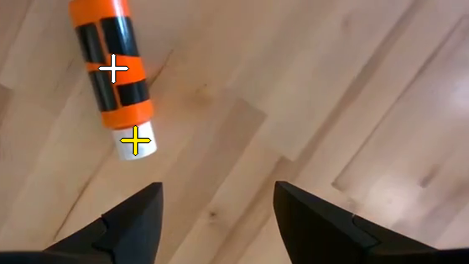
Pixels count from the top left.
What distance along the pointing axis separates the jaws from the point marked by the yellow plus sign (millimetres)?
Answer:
about 74 mm
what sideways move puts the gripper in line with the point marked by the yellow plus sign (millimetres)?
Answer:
52 mm to the left
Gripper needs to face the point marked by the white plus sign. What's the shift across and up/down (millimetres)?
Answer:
61 mm to the left, 43 mm up
